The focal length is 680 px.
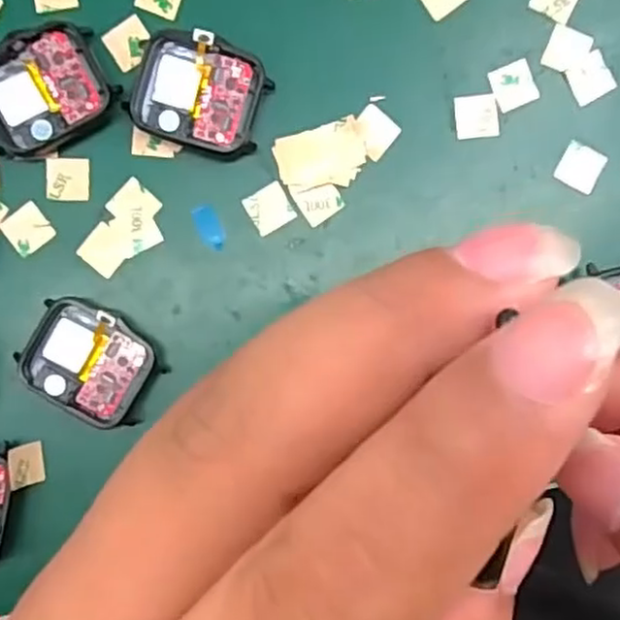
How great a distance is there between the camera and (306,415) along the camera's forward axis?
8.6cm

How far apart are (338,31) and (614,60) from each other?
10.3 centimetres

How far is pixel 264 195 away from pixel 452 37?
91 mm

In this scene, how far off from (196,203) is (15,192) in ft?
0.218

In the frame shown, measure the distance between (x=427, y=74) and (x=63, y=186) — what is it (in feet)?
0.460

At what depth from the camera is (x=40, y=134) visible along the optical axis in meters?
0.242

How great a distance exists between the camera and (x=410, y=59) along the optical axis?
10.24 inches

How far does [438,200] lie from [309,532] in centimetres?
20.1

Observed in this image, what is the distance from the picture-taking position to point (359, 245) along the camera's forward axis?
259mm

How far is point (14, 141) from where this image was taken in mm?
245

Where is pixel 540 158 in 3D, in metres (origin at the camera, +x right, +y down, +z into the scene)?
(0.086, -0.055, 0.262)

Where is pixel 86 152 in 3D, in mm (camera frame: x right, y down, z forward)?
(-82, -57, 253)

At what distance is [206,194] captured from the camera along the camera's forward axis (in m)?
0.255

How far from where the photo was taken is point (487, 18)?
26.2cm

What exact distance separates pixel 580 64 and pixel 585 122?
0.070ft

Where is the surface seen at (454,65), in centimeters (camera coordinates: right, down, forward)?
(5.3, -8.9, 26.1)

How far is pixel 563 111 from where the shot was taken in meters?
0.262

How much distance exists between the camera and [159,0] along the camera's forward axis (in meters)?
0.255
